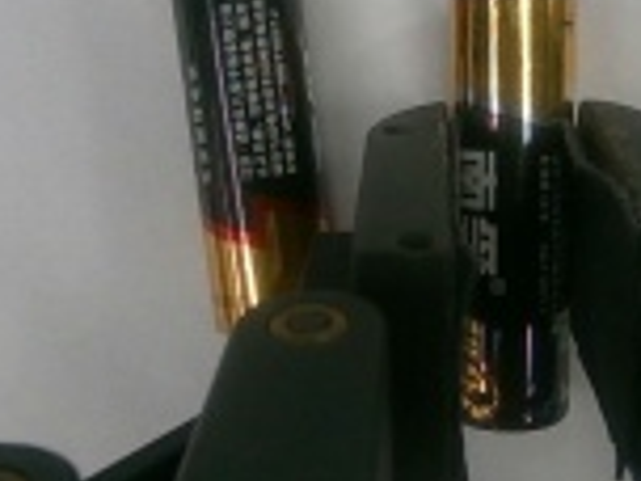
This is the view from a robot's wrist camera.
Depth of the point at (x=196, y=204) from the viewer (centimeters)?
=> Roughly 11.5cm.
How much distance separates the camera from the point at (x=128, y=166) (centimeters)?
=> Roughly 11.5cm.
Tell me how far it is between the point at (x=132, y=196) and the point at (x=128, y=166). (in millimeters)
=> Roughly 4mm.
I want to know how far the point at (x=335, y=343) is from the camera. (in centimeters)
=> Roughly 7.0cm.
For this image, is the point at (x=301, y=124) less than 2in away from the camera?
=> No.
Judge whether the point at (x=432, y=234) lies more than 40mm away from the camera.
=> Yes.
